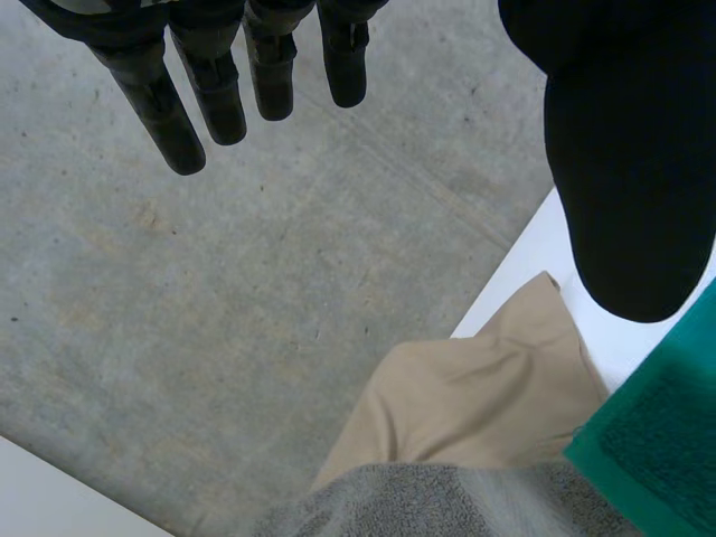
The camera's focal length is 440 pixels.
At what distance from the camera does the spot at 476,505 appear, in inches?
9.3 inches
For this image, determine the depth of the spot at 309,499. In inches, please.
13.9 inches
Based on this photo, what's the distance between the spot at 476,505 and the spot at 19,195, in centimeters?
59.8 centimeters
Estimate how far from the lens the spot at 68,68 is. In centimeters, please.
52.6 centimeters
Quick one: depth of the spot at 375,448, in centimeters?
35.9 centimeters
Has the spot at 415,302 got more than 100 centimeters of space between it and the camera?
No
